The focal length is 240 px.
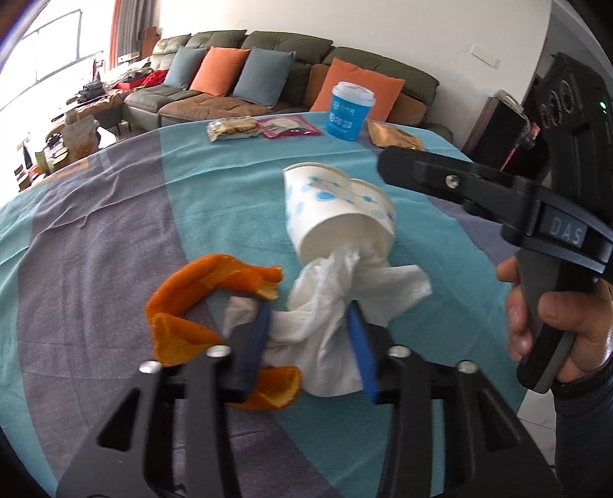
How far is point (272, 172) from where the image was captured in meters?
0.21

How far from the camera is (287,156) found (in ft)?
0.76

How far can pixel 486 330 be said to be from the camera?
0.464 feet

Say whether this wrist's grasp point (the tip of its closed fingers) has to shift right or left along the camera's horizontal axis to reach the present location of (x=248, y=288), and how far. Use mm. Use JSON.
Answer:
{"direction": "left", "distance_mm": 30}

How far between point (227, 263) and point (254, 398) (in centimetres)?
6.9

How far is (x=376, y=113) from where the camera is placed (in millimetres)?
993

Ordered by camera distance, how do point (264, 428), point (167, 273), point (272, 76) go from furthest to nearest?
point (272, 76), point (167, 273), point (264, 428)

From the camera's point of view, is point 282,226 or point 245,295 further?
point 282,226

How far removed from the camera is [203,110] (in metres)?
1.01

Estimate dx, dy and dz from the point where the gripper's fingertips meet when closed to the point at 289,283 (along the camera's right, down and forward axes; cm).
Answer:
(-1.0, -1.4, 0.7)

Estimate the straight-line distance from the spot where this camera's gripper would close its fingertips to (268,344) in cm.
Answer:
3.4

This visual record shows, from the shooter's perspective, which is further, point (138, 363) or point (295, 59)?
point (295, 59)

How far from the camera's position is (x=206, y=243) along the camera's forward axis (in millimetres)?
142

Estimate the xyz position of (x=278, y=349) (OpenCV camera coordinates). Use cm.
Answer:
(-1.4, 4.8, 10.4)

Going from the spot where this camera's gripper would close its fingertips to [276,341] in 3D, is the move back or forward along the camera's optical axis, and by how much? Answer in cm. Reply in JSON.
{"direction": "back", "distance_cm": 2.7}

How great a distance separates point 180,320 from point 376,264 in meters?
0.10

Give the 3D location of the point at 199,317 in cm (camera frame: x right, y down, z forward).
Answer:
(-5.7, 3.7, 11.2)

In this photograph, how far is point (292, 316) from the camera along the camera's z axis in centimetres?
10.8

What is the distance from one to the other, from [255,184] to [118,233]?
119 millimetres

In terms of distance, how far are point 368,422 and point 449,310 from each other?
0.10 meters

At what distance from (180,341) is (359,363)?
0.249 ft

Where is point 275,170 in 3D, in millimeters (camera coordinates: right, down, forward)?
(-30, -73, 209)

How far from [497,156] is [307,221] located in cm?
146.2

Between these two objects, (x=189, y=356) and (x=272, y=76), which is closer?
(x=189, y=356)

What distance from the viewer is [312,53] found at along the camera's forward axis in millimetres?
1104

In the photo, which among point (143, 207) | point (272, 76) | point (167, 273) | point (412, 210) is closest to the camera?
point (167, 273)

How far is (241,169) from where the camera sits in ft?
0.66
